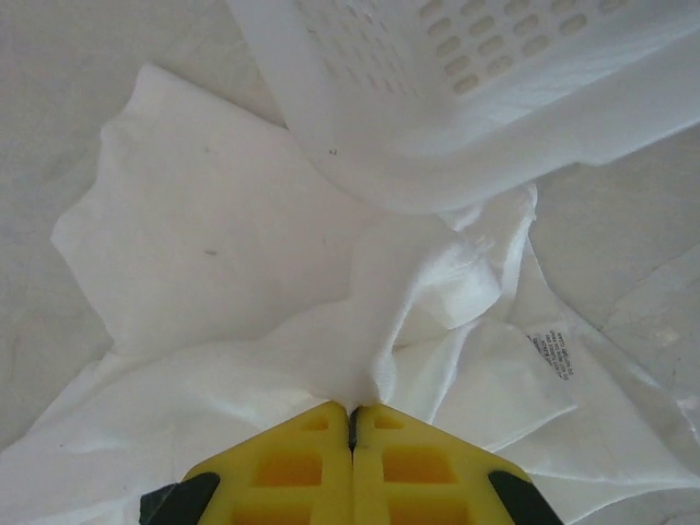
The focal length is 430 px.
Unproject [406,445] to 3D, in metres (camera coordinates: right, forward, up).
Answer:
(0.010, 0.072, -0.030)

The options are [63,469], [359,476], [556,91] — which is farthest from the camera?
[63,469]

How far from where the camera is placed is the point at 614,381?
186 millimetres

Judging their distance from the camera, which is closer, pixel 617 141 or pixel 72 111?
pixel 617 141

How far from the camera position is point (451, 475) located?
0.064 m

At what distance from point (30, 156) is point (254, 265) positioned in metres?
0.175

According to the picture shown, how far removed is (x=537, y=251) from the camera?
19.9 cm

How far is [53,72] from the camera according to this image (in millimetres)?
265

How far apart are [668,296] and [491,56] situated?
13.1 cm

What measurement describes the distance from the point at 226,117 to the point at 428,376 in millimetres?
171

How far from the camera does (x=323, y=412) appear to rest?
84mm

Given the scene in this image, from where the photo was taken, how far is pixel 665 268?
7.29 inches

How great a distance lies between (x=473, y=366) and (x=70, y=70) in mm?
288

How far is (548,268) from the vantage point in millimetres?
199

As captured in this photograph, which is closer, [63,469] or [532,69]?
[532,69]

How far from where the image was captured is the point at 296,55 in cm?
11.5

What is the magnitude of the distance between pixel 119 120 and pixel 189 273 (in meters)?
0.101

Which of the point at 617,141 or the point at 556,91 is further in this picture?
the point at 556,91

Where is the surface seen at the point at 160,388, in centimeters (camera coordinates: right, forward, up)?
(-11.9, 27.5, -8.0)

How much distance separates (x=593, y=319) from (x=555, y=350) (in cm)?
2.4

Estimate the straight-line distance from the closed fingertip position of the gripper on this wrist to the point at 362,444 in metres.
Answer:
0.022

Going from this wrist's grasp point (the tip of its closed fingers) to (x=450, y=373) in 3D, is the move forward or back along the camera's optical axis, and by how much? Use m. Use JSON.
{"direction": "forward", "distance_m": 0.098}

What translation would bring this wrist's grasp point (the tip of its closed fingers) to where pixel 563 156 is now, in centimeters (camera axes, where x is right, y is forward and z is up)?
(4.9, 0.6, 6.0)

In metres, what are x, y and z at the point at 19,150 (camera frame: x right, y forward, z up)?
(-0.216, 0.282, 0.075)

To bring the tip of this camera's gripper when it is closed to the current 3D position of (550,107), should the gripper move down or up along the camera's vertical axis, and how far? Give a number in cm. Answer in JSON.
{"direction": "up", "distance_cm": 7.2}

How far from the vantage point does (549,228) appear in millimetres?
196

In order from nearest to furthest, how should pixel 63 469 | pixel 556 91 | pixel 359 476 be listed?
1. pixel 359 476
2. pixel 556 91
3. pixel 63 469
